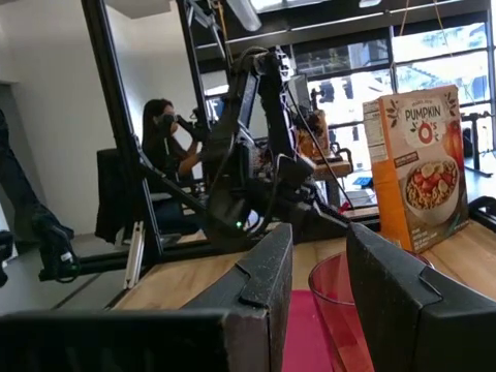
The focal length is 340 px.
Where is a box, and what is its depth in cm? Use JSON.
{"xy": [410, 119], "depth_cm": 61.3}
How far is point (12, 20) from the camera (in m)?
3.46
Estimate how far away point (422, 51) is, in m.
4.20
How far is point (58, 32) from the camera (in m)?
3.55
